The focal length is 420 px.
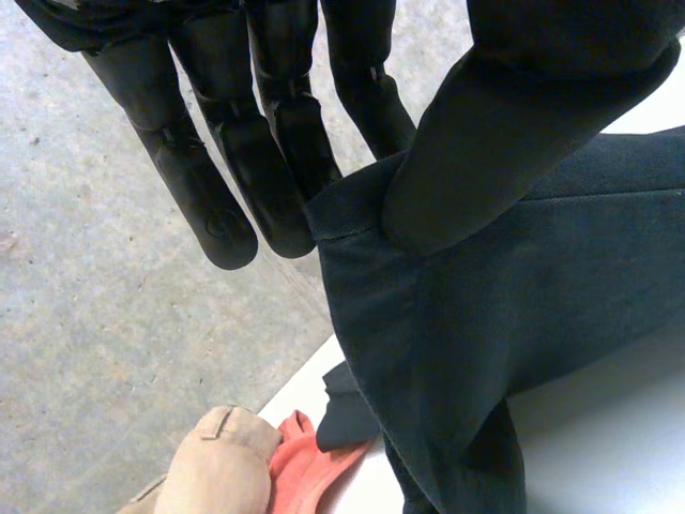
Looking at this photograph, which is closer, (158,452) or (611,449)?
(611,449)

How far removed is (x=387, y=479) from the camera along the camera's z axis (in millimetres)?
336

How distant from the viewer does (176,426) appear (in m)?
0.607

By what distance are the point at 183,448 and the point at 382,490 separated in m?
0.203

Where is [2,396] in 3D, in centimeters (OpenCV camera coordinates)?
(-43.7, 17.5, 53.4)

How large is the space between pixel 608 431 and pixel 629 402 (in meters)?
0.023

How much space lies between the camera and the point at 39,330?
549mm

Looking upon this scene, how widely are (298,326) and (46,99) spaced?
472 millimetres

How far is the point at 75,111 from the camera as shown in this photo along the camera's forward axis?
1.869ft

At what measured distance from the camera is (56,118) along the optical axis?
56.1cm

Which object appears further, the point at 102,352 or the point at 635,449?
the point at 102,352

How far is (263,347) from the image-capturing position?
65.5 cm

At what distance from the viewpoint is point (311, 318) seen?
2.245ft

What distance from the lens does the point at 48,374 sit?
0.552m

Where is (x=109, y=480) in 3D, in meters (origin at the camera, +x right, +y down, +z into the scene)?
(-0.323, 0.304, 0.575)

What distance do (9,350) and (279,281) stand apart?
1.198ft
